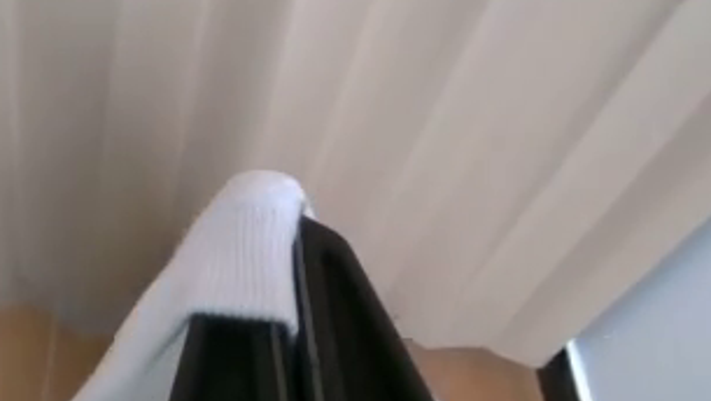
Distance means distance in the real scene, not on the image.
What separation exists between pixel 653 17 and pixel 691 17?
3.4 centimetres

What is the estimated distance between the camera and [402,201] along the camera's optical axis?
1.012 meters

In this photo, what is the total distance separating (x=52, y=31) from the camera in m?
0.769

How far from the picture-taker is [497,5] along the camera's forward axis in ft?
2.542

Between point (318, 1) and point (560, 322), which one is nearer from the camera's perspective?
point (318, 1)

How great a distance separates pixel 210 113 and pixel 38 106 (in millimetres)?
204

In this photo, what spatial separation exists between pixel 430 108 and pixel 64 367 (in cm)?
66.1

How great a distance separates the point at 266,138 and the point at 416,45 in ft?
0.610

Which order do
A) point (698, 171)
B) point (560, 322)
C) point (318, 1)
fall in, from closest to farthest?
1. point (318, 1)
2. point (698, 171)
3. point (560, 322)

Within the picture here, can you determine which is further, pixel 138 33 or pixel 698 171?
pixel 698 171

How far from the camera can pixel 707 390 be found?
3.396 ft

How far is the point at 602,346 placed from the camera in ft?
4.078

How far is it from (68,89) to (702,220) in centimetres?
78.6

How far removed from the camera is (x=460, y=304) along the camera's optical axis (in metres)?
1.218

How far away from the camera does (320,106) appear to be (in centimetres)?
85.7

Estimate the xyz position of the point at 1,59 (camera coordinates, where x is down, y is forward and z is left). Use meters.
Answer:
(-0.161, 0.818, 0.397)

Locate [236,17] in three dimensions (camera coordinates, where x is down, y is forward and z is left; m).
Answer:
(-0.181, 0.769, 0.121)

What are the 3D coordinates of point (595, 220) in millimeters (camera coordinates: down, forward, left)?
(29, 1072, -307)

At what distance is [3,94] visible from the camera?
856 mm

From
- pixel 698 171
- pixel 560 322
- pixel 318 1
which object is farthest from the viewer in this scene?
pixel 560 322

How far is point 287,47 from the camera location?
2.509ft

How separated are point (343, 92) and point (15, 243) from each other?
0.558 m
